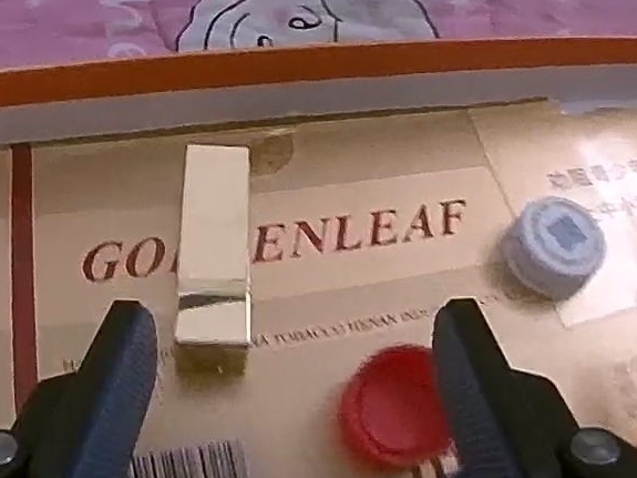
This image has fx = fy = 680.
Prompt: Express, in the camera's frame, the shift needed to bring the orange-rimmed shallow box at pixel (286, 67) to the location of the gold rectangular box at pixel (216, 253): left/right, up/down, forward/back.
Response: Left by 0.7 in, then down by 1.9 in, then back by 1.3 in.

Prompt: which direction does the orange-rimmed shallow box at pixel (286, 67) need to be dragged to reach the white cap at pixel (554, 242), right or left?
Response: Right.

Prompt: which direction does the red cap at pixel (397, 403) need to be dragged to reach the white cap at pixel (554, 242), right or left?
Response: Right.

